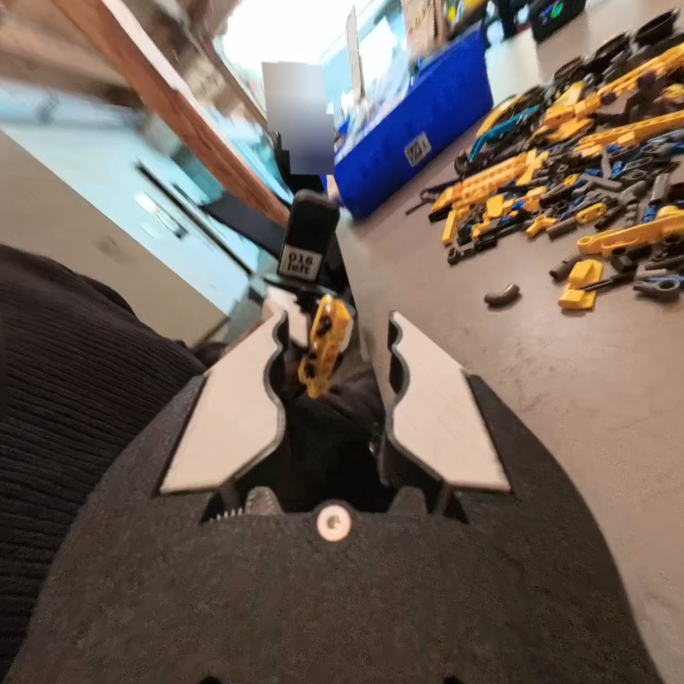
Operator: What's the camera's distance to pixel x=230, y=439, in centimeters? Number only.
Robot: 7.2
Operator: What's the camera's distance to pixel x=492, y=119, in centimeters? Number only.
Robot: 37.0
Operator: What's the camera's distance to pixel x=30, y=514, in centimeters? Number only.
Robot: 14.8
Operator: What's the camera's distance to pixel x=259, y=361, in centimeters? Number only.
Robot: 9.9
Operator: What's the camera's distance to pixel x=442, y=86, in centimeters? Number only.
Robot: 43.1
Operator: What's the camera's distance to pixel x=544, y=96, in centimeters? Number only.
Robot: 35.8
